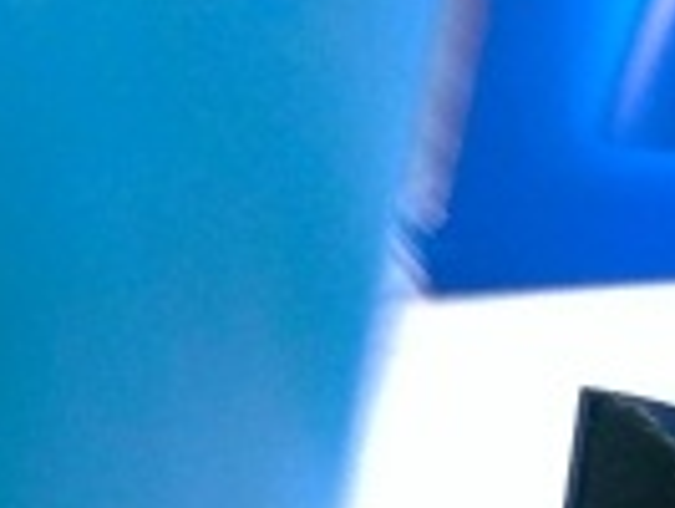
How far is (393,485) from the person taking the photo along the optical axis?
10.33 inches

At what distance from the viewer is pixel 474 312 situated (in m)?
0.318

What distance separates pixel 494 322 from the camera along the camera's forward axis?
12.41 inches

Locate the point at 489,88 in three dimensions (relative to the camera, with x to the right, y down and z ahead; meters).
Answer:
(0.034, -0.038, 0.285)

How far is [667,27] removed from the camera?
0.285 metres

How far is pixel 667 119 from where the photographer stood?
301mm

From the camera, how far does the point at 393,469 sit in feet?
0.875

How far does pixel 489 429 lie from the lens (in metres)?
0.281

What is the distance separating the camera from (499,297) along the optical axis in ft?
1.066

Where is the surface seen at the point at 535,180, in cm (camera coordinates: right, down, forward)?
(4.8, -1.8, 30.3)

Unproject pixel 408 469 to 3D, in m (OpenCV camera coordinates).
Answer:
(0.016, 0.051, 0.267)

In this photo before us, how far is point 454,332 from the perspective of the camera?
1.016ft
